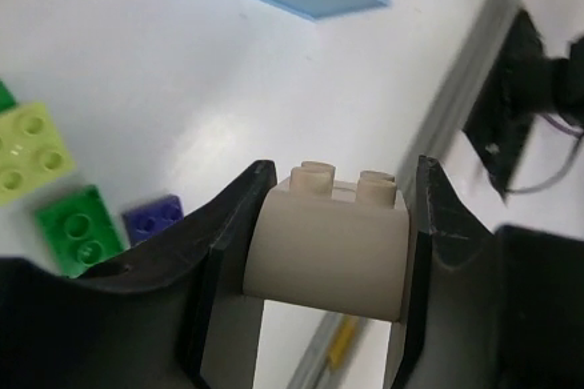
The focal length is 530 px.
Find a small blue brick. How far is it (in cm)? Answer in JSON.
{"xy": [154, 217], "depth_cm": 29.1}
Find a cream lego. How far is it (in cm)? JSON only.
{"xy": [331, 247], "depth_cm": 10.6}
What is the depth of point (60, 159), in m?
0.213
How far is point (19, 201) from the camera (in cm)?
25.3
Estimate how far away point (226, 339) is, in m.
0.089
